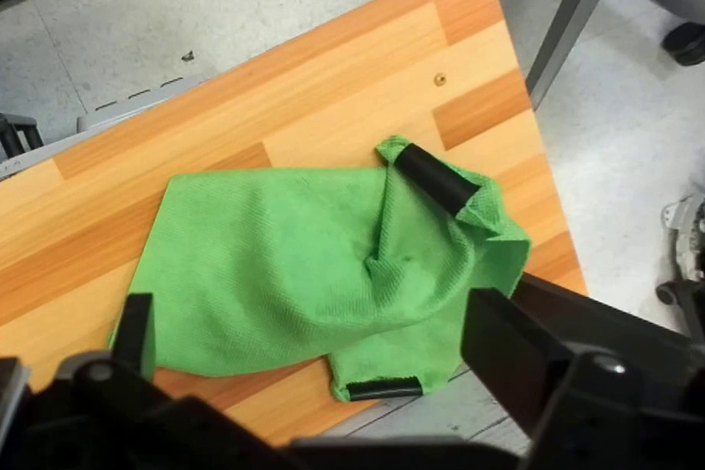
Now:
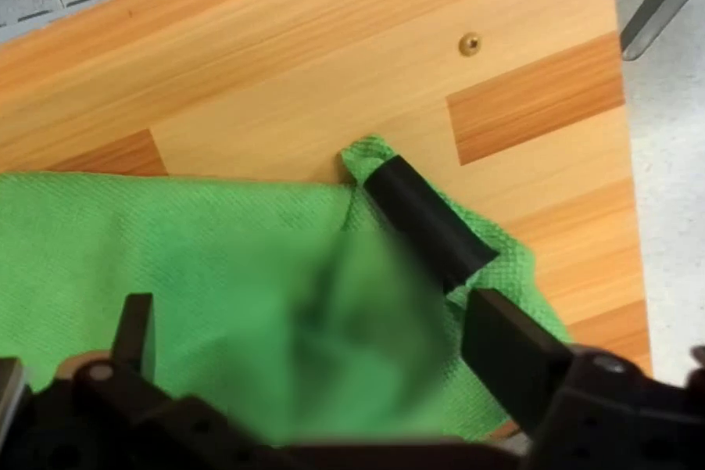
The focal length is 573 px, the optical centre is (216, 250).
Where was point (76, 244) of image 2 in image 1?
[225, 214]
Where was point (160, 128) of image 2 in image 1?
[268, 140]
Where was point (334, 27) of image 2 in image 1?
[364, 75]
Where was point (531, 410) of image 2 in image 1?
on the gripper
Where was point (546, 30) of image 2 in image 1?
[480, 69]
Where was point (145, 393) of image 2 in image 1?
on the gripper
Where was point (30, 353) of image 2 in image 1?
[196, 292]
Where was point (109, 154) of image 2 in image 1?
[238, 159]
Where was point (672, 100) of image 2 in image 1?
[567, 143]
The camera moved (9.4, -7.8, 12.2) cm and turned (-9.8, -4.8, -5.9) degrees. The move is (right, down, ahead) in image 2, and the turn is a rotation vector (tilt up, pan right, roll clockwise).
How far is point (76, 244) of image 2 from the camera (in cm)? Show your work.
In image 1: (225, 214)
Lens distortion: small
Without the rotation = (225, 214) rotated by (9.8, 4.8, 5.9) degrees = (283, 117)
Disparity in x = 283 − 76 = 207 px
Pixels from centre = 283 − 216 = 67 px
Depth = (focal length × move right − pixels from centre × move ahead) / disparity = (573 × 9.4 − 67 × 12.2) / 207 = (5386.2 − 817.4) / 207 = 4568.8 / 207 = 22.1 cm
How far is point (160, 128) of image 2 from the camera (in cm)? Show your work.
In image 1: (268, 140)
Lens distortion: small
Without the rotation = (268, 140) rotated by (9.8, 4.8, 5.9) degrees = (338, 41)
Disparity in x = 338 − 160 = 178 px
Pixels from centre = 338 − 216 = 122 px
Depth = (focal length × move right − pixels from centre × move ahead) / disparity = (573 × 9.4 − 122 × 12.2) / 178 = (5386.2 − 1488.4) / 178 = 3897.8 / 178 = 21.9 cm
